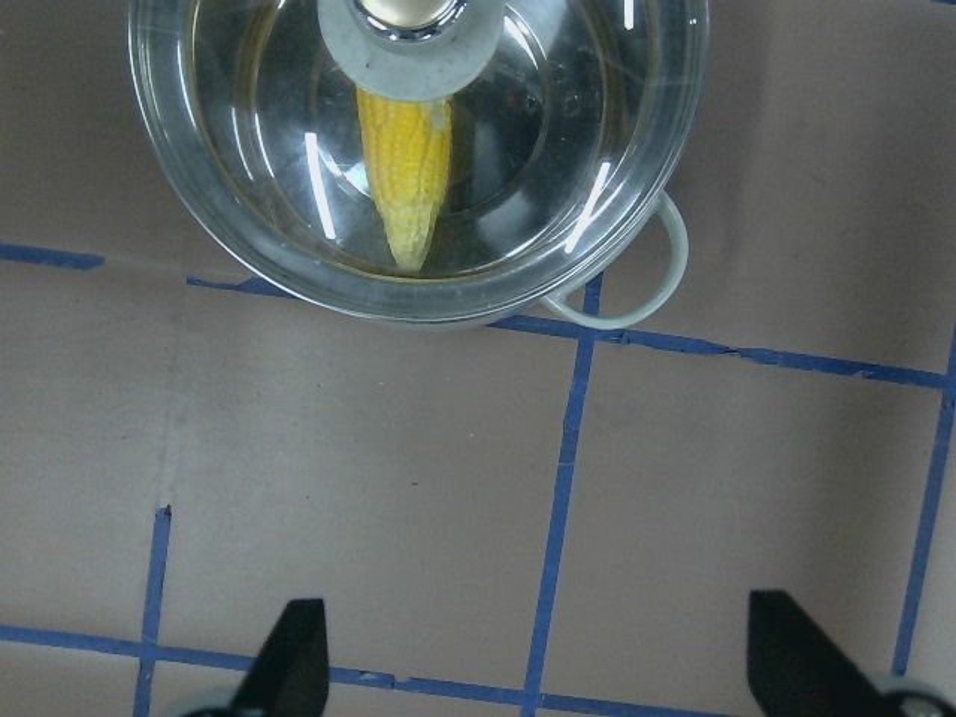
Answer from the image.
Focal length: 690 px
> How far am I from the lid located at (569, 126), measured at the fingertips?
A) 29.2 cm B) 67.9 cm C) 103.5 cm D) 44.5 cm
A) 29.2 cm
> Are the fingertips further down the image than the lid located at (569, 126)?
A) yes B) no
A) yes
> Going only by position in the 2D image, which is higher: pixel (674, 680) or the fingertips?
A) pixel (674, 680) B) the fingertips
B) the fingertips
